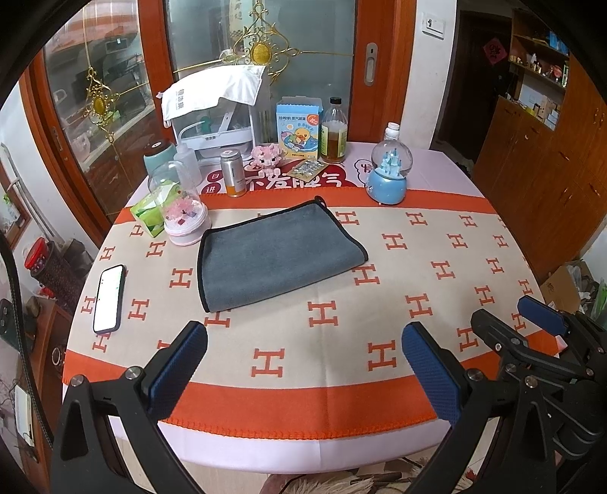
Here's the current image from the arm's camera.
<question>Which is safer from a crop that removes the bottom part of the photo, the blue snow globe or the phone?</question>
<answer>the blue snow globe</answer>
<question>Which direction, left or right as seen by the camera, moves the phone horizontally farther from the blue snow globe?</question>
<answer>left</answer>
<question>With the gripper at the image centre, which of its sides is less likely to bump the phone, left or right?</question>
<answer>right</answer>
<question>If the items were listed from top to bottom as they appear in the image, would the blue snow globe come before the phone?</question>
<answer>yes</answer>
